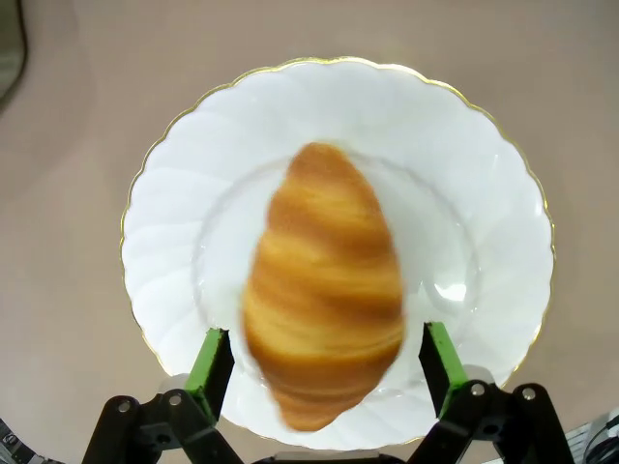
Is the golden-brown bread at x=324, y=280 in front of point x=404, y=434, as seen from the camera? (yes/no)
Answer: yes
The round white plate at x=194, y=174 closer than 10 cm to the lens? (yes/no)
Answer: no
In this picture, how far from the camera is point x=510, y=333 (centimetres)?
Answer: Roughly 15.5 cm.
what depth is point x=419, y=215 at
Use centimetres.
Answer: Roughly 14.4 cm.
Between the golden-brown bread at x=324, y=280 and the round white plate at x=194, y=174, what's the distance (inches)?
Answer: Estimated: 2.9 in.
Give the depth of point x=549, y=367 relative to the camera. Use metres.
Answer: 0.175 m from the camera.
